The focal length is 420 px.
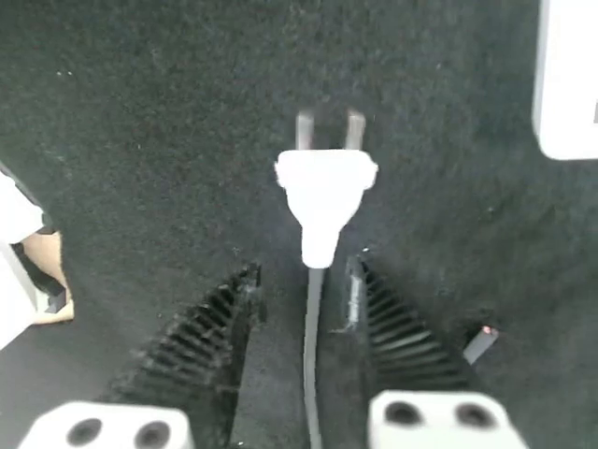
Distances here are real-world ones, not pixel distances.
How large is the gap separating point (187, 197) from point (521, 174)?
4.46 inches

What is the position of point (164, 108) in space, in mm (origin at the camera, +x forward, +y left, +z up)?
(145, 49, 40)

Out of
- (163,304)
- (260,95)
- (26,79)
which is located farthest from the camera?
(163,304)

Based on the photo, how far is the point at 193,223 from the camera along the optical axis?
16.5 centimetres

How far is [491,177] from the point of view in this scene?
0.12 metres

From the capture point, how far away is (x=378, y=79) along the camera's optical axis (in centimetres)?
11.6

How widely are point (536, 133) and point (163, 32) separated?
0.367 feet

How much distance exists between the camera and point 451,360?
0.09 metres

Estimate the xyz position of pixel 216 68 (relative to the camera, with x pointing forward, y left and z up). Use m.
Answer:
(0.132, 0.028, 0.049)

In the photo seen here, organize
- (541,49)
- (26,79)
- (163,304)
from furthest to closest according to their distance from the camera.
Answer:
1. (163,304)
2. (26,79)
3. (541,49)

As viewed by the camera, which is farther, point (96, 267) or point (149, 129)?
point (96, 267)

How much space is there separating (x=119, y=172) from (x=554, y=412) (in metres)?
0.18

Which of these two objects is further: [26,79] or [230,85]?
[26,79]

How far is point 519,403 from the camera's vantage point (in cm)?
15.2

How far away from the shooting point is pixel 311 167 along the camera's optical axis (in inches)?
4.61

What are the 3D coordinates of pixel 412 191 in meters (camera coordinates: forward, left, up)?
(0.128, -0.032, 0.010)

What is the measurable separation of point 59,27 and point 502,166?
0.493ft

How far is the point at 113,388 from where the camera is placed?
0.08m

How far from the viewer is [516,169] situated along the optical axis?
11.5 centimetres

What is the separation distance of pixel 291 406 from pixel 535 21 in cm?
17.7

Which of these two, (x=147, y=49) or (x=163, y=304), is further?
(x=163, y=304)

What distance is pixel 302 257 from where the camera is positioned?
0.15 m
